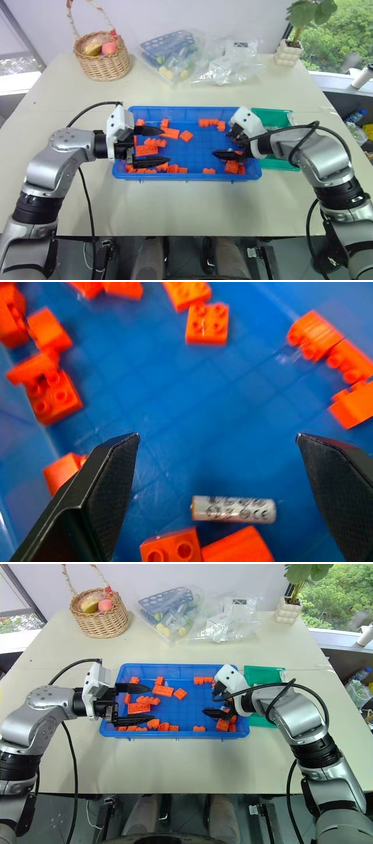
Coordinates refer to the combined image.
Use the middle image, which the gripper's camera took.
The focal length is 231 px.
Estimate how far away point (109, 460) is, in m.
0.07
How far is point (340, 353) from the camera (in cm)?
15.8
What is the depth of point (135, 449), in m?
0.10
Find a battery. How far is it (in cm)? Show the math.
Position in the image: (232, 509)
Edge pixels: (190, 508), (276, 511)
Apparent size = √((276 − 190)² + (511 − 508)²) = 86 px
Actual size ≈ 4.8 cm
Depth = focal length × actual size ÷ apparent size = 231 × 4.8 ÷ 86 = 12.9 cm
